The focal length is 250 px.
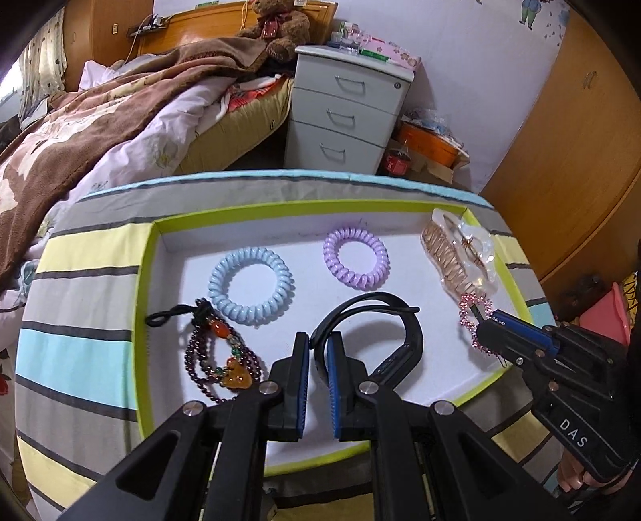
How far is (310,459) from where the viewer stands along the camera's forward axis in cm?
8.6

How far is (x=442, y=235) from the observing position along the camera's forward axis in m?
0.182

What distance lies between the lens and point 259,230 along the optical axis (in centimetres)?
17.0

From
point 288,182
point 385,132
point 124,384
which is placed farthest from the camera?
point 385,132

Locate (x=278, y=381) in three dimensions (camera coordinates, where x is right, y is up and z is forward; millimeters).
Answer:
(-15, -41, 88)

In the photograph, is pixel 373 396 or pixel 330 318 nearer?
pixel 373 396

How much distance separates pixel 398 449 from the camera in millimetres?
52

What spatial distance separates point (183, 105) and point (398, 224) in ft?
1.796

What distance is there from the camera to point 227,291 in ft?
0.498

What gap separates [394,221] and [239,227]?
0.127 m

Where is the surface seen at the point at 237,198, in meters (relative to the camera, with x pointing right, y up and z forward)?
(-0.070, 0.068, 0.202)

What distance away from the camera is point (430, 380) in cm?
14.4

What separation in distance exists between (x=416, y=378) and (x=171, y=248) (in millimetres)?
192

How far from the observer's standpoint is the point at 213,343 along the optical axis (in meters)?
0.132

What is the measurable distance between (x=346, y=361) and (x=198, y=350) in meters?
0.083

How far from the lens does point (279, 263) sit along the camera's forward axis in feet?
0.534

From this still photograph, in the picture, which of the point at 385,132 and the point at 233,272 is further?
the point at 385,132

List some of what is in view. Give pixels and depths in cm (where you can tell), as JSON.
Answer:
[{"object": "pink rhinestone hair clip", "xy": [475, 321]}, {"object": "blue coil hair tie", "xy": [250, 291]}, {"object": "brown blanket", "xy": [100, 120]}, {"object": "purple coil hair tie", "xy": [355, 259]}, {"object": "black wristband", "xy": [385, 345], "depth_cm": 15.3}, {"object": "wooden wardrobe", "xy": [569, 160]}]
